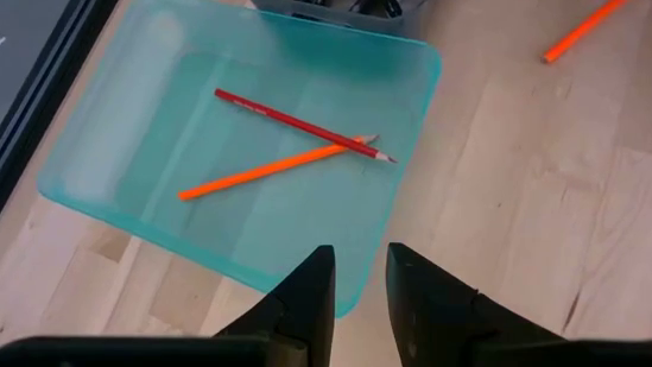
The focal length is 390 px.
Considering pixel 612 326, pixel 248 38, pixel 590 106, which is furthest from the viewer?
pixel 248 38

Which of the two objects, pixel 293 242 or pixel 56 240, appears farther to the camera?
pixel 56 240

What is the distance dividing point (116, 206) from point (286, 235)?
0.160m

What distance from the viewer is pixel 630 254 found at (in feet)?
0.852

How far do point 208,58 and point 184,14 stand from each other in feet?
0.149

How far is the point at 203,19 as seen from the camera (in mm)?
324

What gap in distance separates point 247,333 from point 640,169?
0.319 metres

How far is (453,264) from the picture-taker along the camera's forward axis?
0.909 feet

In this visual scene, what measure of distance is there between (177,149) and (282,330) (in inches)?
12.34

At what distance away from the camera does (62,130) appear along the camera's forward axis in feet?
1.225

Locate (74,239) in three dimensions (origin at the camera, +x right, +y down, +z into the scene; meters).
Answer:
(-0.227, 0.050, 0.337)

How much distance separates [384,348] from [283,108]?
0.684 ft

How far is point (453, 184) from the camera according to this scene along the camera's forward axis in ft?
0.962

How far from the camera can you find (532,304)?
261 millimetres

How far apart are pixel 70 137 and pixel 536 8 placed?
0.433 metres

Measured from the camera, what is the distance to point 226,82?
0.352m

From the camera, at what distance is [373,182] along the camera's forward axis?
304 millimetres

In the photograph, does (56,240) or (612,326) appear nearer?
(612,326)

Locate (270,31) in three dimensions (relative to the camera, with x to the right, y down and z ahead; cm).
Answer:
(-4.5, -12.0, 30.7)

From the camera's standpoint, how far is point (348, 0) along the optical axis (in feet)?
1.151

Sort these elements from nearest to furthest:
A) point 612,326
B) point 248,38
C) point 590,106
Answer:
1. point 612,326
2. point 590,106
3. point 248,38

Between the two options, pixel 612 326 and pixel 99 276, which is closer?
pixel 612 326

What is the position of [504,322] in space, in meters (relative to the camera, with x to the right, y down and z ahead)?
(0.029, 0.023, 0.063)
